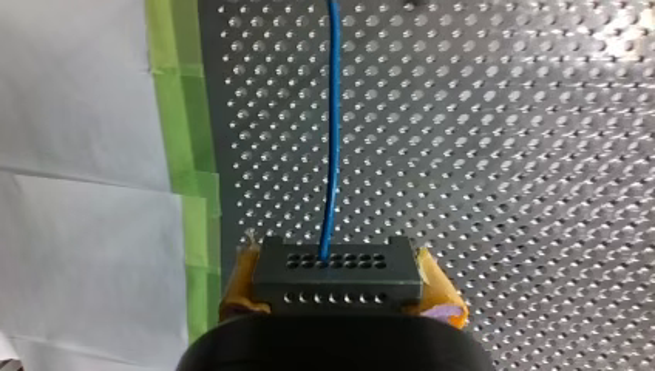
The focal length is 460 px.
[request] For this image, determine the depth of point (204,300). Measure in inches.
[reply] 20.4 in
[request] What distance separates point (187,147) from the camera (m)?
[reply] 0.457 m
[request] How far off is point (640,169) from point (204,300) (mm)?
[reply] 442 mm
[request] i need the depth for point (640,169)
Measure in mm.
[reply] 394 mm
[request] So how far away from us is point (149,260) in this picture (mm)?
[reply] 518 mm
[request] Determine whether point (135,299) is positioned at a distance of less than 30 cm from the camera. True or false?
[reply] false
